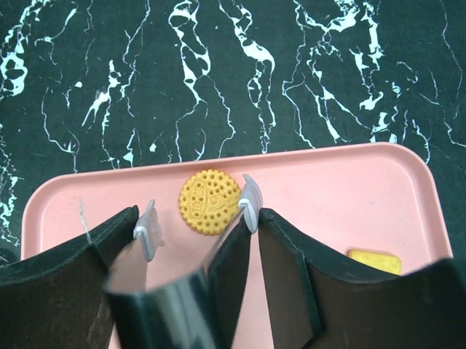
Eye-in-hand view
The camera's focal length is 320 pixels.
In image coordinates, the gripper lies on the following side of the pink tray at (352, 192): left.
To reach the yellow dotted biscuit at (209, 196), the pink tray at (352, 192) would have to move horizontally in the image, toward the left.
